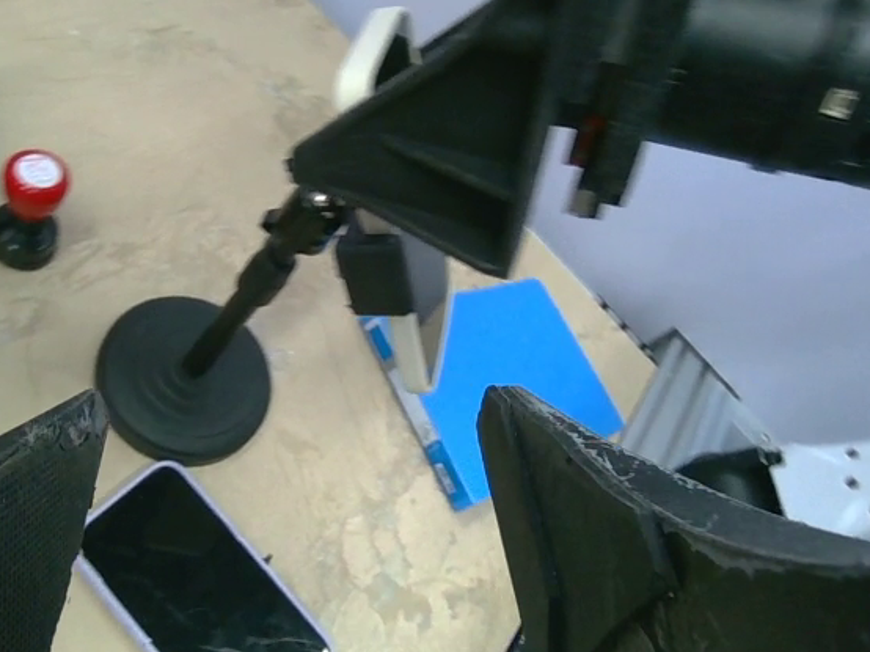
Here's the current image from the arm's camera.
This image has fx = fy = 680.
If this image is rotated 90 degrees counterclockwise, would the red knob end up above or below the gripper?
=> below
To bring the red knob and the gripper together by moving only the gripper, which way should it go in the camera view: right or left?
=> left
